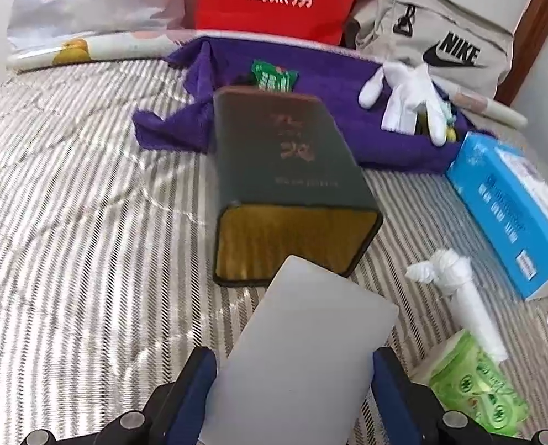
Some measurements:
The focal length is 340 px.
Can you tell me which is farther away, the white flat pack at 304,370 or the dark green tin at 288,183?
The dark green tin
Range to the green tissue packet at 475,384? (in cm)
14.3 cm
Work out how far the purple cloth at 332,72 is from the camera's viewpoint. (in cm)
41.4 cm
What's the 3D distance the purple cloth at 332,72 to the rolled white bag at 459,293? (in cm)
33.5 cm
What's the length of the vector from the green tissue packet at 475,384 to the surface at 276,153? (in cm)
16.2 cm
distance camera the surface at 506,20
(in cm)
56.3 cm
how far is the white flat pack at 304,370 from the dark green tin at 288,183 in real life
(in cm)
8.2 cm
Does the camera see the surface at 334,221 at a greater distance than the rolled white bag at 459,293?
No
